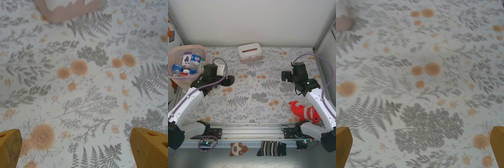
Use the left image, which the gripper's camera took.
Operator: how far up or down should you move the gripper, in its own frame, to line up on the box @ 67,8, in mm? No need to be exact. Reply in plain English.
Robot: You need 95 mm up.
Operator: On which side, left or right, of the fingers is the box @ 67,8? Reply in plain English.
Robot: Left for the box @ 67,8.
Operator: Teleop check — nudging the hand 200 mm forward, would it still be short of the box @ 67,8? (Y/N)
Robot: Y
